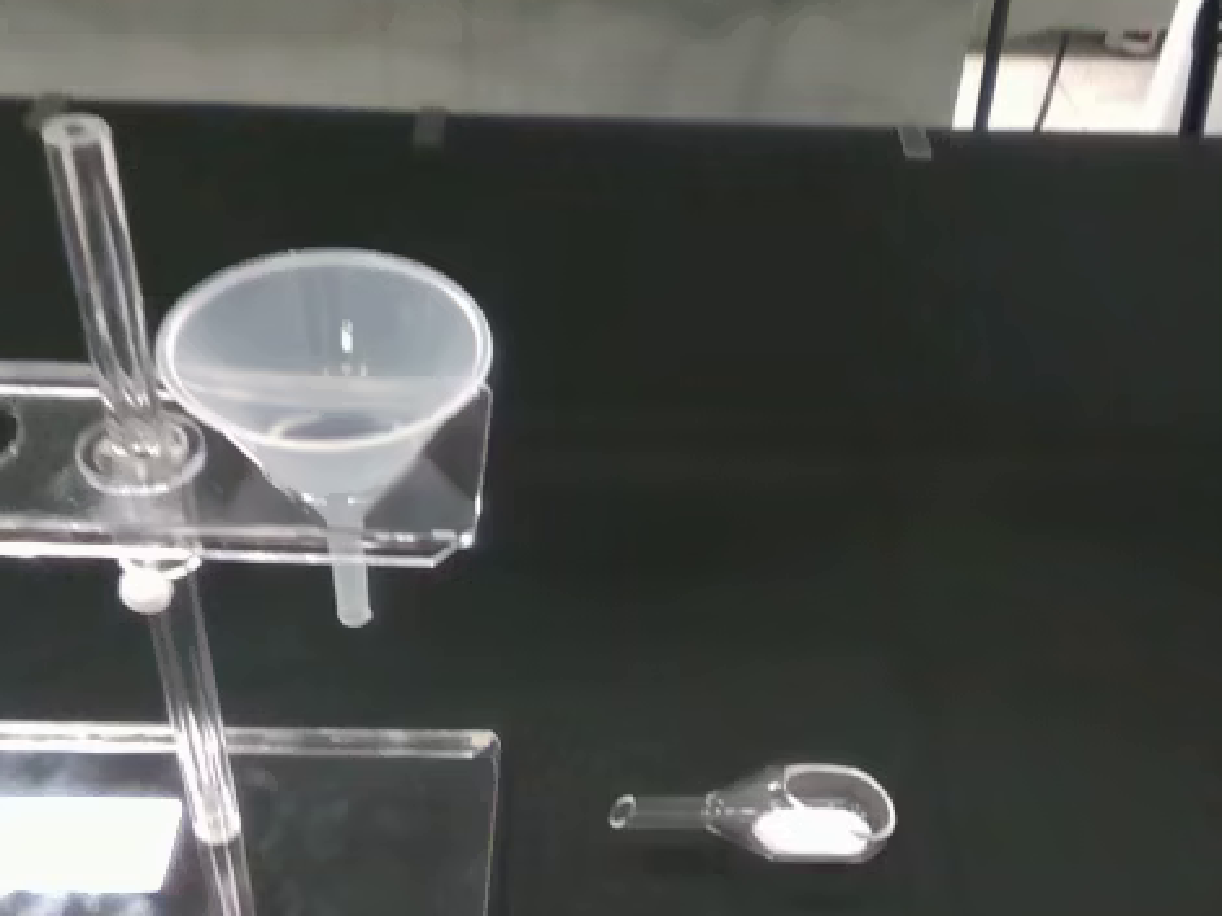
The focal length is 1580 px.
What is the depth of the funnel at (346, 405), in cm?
45.0
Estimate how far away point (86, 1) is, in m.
1.302
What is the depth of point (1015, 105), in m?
2.335
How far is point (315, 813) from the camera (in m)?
0.589
